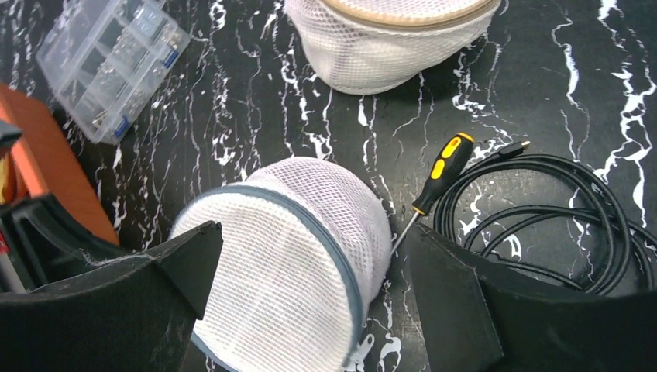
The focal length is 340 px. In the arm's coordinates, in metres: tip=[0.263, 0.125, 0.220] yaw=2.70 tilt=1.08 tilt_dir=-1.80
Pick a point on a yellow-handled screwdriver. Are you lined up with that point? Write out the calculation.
Yellow-handled screwdriver: at (450, 162)
Going straight down, the gripper lands at: (390, 237)
Gap right in the image ≈ 0.058 m
Gap up in the image ≈ 0.067 m
Image right, in the arm's axes = (cos(yaw), sin(yaw)) = (cos(2.70), sin(2.70)) = (-0.904, 0.427)
Image up, in the arm's axes = (-sin(yaw), cos(yaw)) = (-0.427, -0.904)
Move = gap right × image right + gap up × image up = 0.058 × (-0.904, 0.427) + 0.067 × (-0.427, -0.904) = (-0.081, -0.036) m
Target = tip + move = (0.263, 0.125) + (-0.081, -0.036) = (0.182, 0.089) m
Length of the move = √((-0.081)² + (-0.036)²) = 0.089 m
Lined up (within 0.02 m)? 0.089 ≥ 0.02, so no
